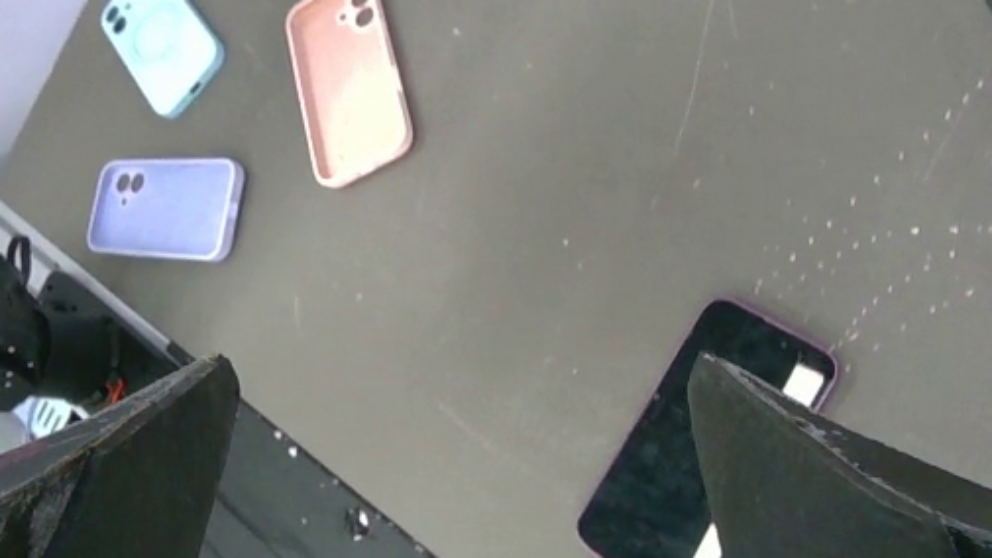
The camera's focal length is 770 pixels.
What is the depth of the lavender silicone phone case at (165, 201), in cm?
62.1
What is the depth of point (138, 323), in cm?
58.2
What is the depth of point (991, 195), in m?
0.351
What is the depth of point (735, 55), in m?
0.419
